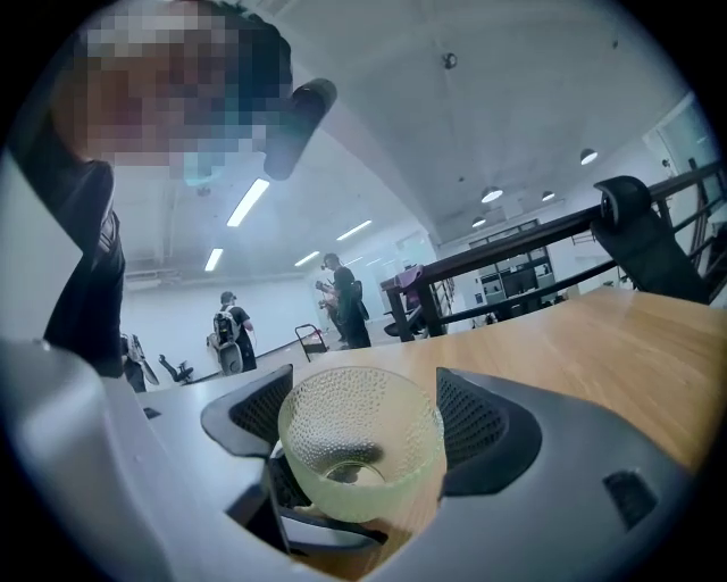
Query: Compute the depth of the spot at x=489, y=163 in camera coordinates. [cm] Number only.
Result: 294
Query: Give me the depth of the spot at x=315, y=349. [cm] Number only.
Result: 221
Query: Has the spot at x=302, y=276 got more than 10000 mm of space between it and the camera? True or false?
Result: False.
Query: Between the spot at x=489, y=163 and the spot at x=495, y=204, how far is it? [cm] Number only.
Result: 169
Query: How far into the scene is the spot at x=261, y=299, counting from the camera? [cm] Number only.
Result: 516
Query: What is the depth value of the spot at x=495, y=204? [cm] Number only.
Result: 417
